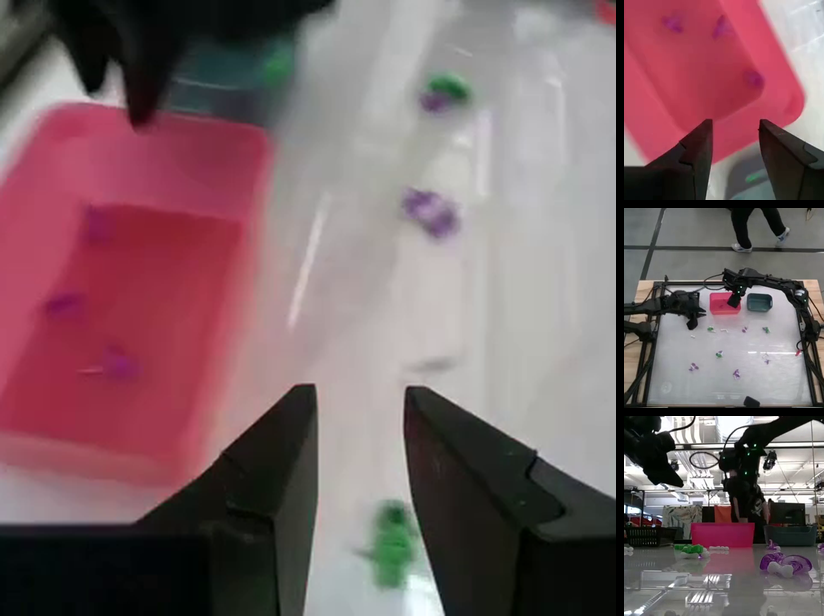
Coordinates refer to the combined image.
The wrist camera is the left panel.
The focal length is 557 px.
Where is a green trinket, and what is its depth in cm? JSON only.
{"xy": [392, 546], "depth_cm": 24.0}
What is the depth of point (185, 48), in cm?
23.5
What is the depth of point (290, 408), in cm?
9.3
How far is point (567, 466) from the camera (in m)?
0.269
